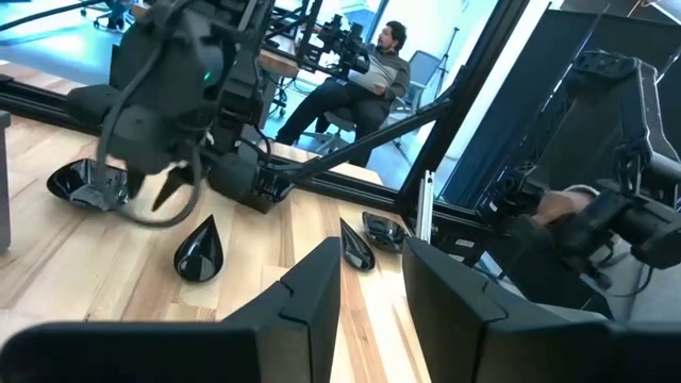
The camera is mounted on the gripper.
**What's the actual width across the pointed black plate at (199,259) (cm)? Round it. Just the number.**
6

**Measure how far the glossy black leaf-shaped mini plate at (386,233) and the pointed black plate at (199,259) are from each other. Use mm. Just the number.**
299

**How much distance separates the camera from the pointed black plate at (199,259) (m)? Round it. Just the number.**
0.37

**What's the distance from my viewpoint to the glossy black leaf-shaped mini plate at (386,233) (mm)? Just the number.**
565

